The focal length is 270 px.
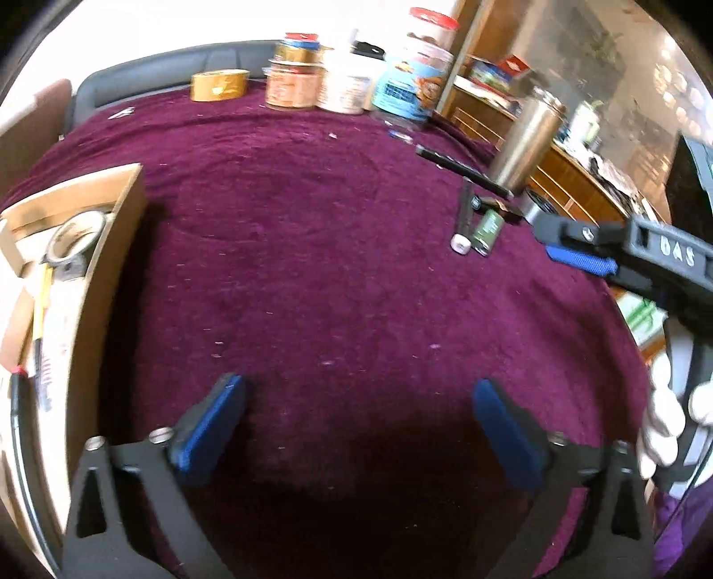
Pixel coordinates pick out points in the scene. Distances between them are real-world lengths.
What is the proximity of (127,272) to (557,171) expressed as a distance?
110.5 cm

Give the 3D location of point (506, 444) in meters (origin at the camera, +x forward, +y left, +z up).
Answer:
(0.079, -0.054, -0.052)

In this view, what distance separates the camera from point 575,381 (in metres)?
0.169

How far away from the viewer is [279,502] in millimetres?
88

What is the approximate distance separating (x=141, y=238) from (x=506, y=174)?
44.1 cm

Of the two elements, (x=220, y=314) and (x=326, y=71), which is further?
(x=326, y=71)

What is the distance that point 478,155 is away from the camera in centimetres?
38.3

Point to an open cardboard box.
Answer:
(112, 250)

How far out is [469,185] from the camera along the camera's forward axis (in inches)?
11.32

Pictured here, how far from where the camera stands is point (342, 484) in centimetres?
10.0

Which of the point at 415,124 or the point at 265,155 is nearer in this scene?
the point at 265,155

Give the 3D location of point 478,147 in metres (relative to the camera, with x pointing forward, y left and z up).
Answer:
(0.384, -0.207, 0.263)

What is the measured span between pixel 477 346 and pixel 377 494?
110mm

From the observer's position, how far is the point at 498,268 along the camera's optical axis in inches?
8.71

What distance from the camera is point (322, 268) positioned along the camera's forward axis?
0.553 ft

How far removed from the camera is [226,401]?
90mm

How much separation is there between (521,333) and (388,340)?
0.370ft

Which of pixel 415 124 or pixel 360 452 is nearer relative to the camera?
pixel 360 452
